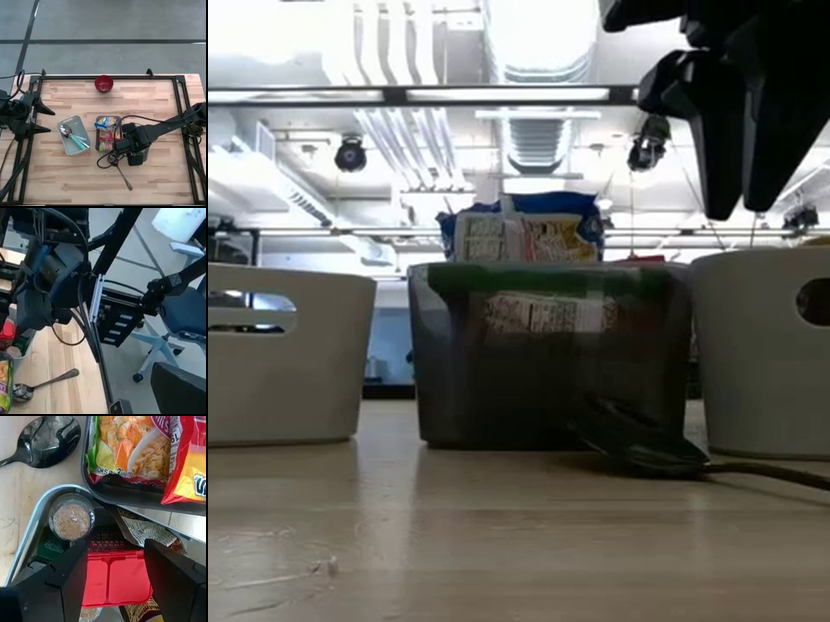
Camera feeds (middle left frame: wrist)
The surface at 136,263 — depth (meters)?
3.419 meters
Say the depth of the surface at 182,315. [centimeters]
180.4 centimeters
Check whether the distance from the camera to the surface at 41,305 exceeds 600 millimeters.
no
